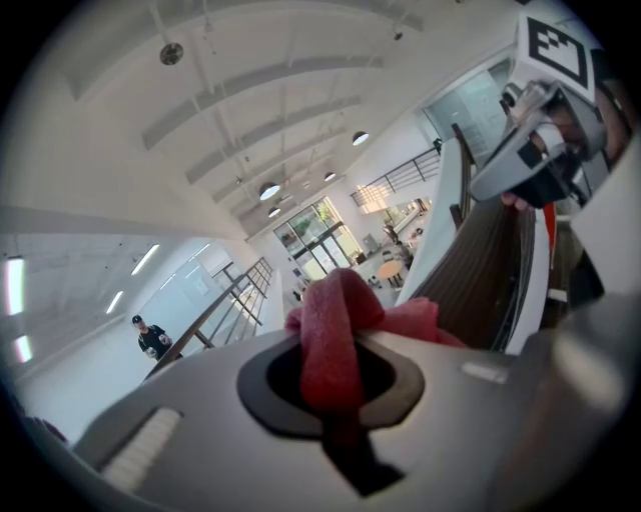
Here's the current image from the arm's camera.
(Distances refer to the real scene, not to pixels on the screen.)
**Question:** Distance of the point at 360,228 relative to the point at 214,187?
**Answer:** About 7.382 m.

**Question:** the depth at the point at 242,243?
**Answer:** I'd estimate 5.963 m.

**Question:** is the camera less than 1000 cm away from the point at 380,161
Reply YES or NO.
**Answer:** YES

